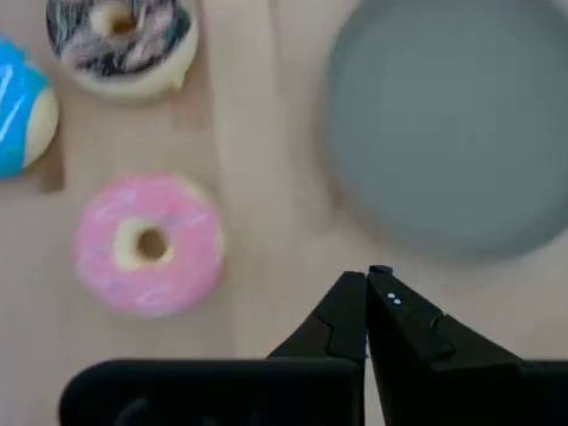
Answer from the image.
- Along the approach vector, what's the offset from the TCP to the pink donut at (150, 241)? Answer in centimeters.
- Around 11 centimeters forward.
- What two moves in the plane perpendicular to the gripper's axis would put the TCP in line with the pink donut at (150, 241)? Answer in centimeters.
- It's 12 centimeters left and 4 centimeters down in the gripper's frame.
